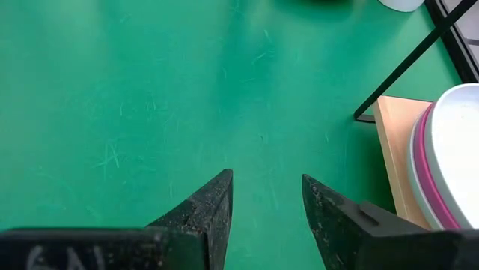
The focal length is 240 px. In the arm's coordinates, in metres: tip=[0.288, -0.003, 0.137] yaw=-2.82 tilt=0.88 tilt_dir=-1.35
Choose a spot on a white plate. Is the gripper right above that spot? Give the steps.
White plate: at (451, 134)
Going straight down, the gripper lands at: (234, 228)
Offset right in the image ≈ 0.175 m
Offset up in the image ≈ 0.064 m
Image right, in the arm's axes = (cos(yaw), sin(yaw)) = (cos(-2.82), sin(-2.82)) = (-0.949, -0.316)
Image up, in the arm's axes = (-sin(yaw), cos(yaw)) = (0.316, -0.949)
Move = offset right · image right + offset up · image up = 0.175 · (-0.949, -0.316) + 0.064 · (0.316, -0.949) = (-0.146, -0.116) m
Target = tip + move = (0.288, -0.003) + (-0.146, -0.116) = (0.142, -0.119) m
Distance to move = √((-0.146)² + (-0.116)²) = 0.186 m
Lined up (within 0.02 m)? 0.186 ≥ 0.02, so no
